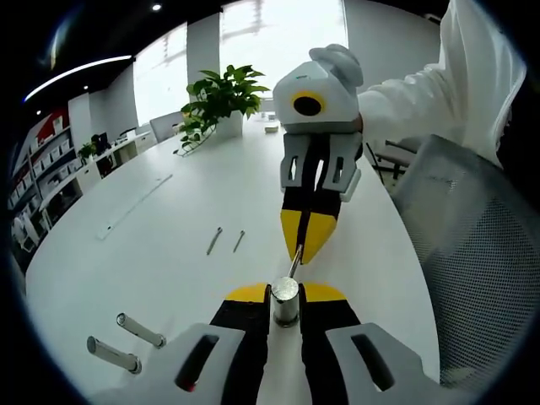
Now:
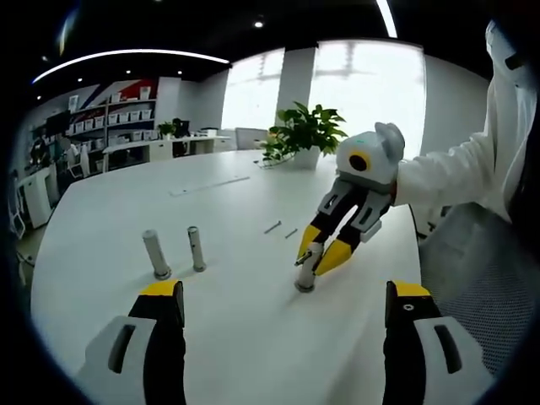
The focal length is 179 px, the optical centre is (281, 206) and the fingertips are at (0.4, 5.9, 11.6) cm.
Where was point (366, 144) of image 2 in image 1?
[311, 78]
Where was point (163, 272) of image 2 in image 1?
[133, 367]
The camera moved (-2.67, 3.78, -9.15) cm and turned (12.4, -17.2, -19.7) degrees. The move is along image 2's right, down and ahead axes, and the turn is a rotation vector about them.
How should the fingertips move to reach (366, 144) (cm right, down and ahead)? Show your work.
Same point in image 1: (311, 78)
Lens distortion: too large to triangulate
Depth by eye: about 17.4 cm
Right of the camera: about 9.3 cm
Down from the camera: about -6.8 cm
Offset = (right, down, depth) - fingertips = (9.3, -6.8, 17.4) - (0.4, 5.9, 11.6) = (8.9, -12.7, 5.8) cm
If I closed now, would that point be between the fingertips? no
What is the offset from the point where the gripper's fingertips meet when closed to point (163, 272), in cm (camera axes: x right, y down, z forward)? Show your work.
Same point in image 1: (133, 367)
Lens distortion: too large to triangulate
Depth by eye: about 18.2 cm
Right of the camera: about -15.3 cm
Down from the camera: about 8.6 cm
Offset = (right, down, depth) - fingertips = (-15.3, 8.6, 18.2) - (0.4, 5.9, 11.6) = (-15.7, 2.7, 6.6) cm
If I closed now, would that point be between the fingertips? no
